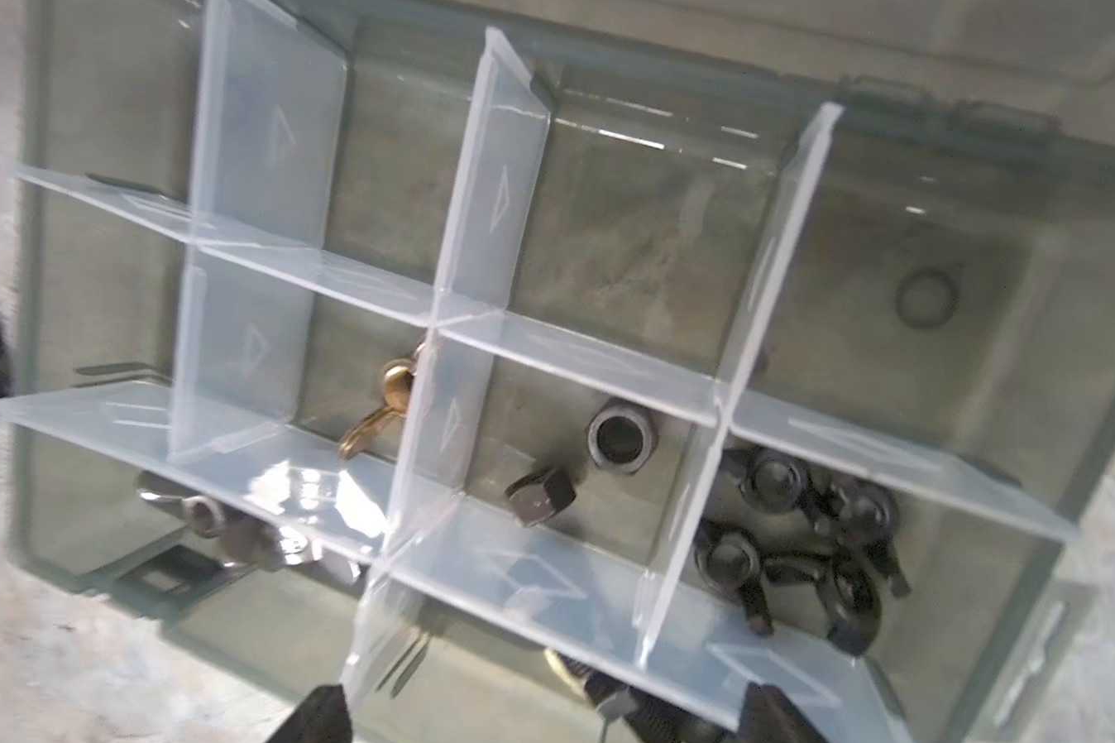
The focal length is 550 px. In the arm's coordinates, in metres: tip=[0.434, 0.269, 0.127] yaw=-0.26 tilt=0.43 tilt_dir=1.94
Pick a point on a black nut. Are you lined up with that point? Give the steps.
Black nut: pixel (538, 495)
Going straight down, the gripper lands at: (615, 516)
Offset right in the picture ≈ -0.023 m
Offset up in the picture ≈ 0.010 m
Picture right, in the arm's axes = (cos(yaw), sin(yaw)) = (cos(-0.26), sin(-0.26)) = (0.966, -0.257)
Picture up, in the arm's axes = (-sin(yaw), cos(yaw)) = (0.257, 0.966)
Move = offset right × picture right + offset up × picture up = -0.023 × (0.966, -0.257) + 0.010 × (0.257, 0.966) = (-0.020, 0.016) m
Goal = tip + move = (0.434, 0.269) + (-0.020, 0.016) = (0.414, 0.285) m
Distance to move = √((-0.020)² + 0.016²) = 0.026 m
Lined up (within 0.02 m)? 0.026 ≥ 0.02, so no
